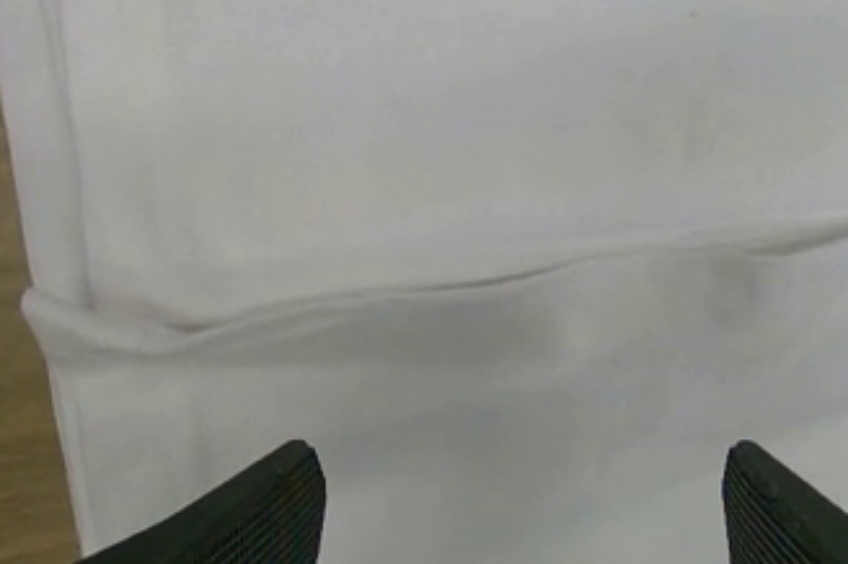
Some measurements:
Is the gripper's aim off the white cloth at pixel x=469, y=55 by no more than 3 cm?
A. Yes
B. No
A
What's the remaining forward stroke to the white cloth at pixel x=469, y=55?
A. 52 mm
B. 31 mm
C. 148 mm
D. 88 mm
D
